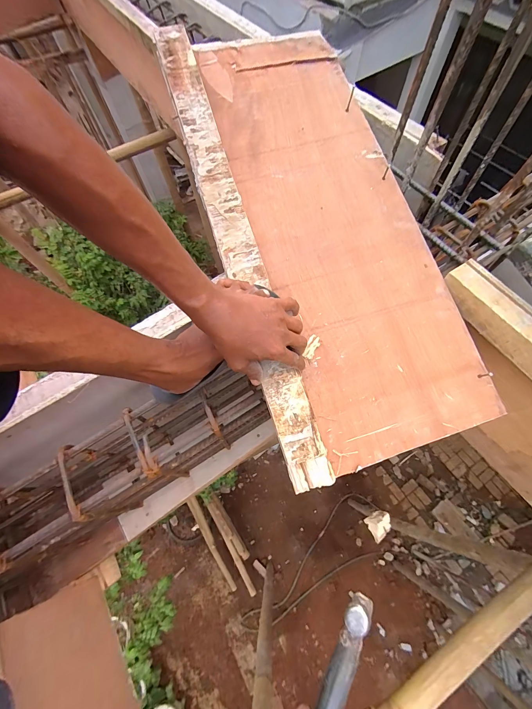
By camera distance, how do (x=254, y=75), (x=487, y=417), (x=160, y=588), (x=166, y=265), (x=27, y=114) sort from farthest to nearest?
(x=160, y=588)
(x=254, y=75)
(x=487, y=417)
(x=166, y=265)
(x=27, y=114)

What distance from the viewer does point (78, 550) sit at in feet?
1.916

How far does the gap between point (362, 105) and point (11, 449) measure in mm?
967

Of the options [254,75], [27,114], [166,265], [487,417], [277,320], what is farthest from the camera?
[254,75]

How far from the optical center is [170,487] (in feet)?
2.026

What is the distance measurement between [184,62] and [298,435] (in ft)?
2.169

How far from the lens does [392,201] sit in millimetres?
507

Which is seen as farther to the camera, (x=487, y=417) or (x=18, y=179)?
(x=487, y=417)

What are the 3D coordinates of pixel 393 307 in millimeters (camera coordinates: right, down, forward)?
(208, -76, 465)

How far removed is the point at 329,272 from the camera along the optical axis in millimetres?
477

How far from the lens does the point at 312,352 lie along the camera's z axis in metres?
0.439

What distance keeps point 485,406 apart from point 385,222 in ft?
1.110

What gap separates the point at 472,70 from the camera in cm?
56.8

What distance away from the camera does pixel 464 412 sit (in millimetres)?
431

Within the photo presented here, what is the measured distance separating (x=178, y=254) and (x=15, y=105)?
0.131m

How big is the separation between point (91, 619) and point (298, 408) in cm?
57.0

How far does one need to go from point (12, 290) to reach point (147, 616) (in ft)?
6.012

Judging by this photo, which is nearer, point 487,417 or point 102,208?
point 102,208

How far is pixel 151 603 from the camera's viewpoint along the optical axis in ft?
4.652

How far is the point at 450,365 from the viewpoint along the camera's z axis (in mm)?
449

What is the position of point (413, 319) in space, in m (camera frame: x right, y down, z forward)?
(0.237, -0.056, 0.461)

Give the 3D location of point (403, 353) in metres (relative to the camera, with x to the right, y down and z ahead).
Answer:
(0.215, -0.002, 0.448)

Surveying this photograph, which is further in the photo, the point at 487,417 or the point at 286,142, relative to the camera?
the point at 286,142
